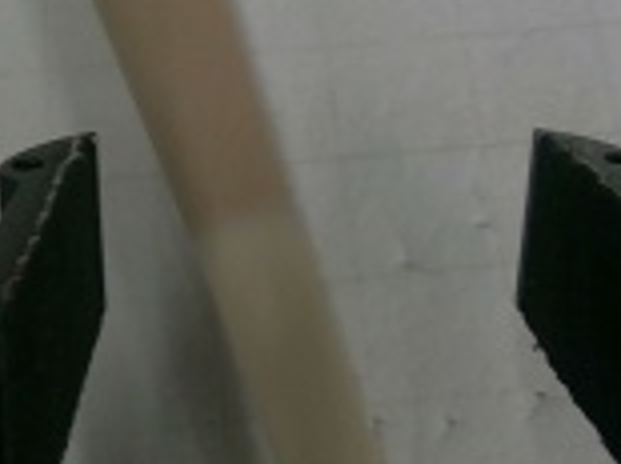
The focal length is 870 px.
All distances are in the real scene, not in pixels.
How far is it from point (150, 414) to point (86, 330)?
0.131ft

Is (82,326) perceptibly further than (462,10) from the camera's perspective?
No

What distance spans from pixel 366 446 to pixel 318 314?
0.021m

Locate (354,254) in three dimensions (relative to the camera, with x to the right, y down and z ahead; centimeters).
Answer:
(0.7, 0.3, 14.2)

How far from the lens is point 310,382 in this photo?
136 mm

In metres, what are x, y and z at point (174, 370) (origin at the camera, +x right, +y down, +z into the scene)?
(-0.021, 0.021, 0.135)

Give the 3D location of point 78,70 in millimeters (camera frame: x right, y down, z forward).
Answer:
(-39, -27, 142)

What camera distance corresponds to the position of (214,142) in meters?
0.140

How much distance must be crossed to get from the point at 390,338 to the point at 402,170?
27mm

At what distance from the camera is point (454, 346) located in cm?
14.1

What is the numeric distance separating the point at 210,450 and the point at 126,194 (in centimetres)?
4.2

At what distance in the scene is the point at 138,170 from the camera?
140 millimetres

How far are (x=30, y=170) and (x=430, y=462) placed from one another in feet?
0.257

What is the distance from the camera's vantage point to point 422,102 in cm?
14.8

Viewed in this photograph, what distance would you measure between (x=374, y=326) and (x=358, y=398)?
0.037 ft

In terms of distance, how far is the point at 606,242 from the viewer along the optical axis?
0.287ft

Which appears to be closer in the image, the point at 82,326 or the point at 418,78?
the point at 82,326

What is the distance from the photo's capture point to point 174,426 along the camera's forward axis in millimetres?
133

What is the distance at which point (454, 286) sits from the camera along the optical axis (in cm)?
14.2

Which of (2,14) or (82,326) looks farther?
(2,14)

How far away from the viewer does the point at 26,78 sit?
14.0cm
